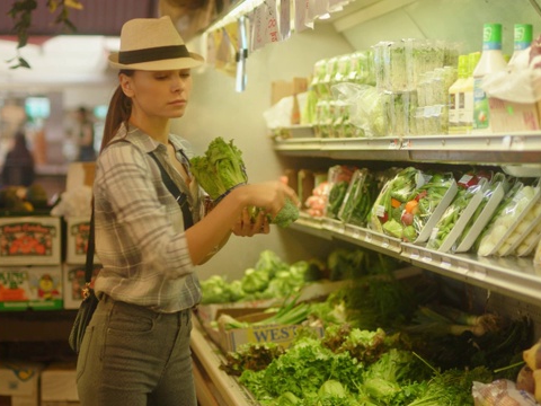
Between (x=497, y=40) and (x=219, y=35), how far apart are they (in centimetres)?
334

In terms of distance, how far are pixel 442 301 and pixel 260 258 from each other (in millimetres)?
1561

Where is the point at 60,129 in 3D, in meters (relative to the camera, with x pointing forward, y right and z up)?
(17.66, -3.94, 1.39)

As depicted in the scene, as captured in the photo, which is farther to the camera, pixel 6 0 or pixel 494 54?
pixel 6 0

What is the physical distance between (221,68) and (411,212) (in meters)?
2.76

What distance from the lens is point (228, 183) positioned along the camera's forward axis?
360 cm

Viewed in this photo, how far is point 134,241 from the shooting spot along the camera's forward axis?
303cm

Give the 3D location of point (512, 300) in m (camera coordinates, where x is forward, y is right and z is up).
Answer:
(4.55, 1.17, -0.47)

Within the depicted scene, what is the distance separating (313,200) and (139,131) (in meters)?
2.40

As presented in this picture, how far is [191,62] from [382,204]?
1.33m

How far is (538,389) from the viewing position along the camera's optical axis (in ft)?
10.6

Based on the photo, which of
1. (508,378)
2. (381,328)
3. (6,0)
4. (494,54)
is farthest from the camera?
(6,0)

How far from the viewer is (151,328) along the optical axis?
332 cm

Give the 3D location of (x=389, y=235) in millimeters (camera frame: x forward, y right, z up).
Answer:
(4185, 530, -143)

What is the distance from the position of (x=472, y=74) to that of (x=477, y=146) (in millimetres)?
361

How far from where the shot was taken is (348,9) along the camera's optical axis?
5.71 m

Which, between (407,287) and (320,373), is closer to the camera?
(320,373)

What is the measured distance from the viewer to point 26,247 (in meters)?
6.51

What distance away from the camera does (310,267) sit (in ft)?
20.9

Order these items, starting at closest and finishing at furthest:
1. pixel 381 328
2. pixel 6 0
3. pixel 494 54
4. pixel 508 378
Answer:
pixel 494 54 → pixel 508 378 → pixel 381 328 → pixel 6 0

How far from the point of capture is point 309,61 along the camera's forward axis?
664 centimetres

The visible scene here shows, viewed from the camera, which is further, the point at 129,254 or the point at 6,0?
the point at 6,0

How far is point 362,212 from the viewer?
15.7ft
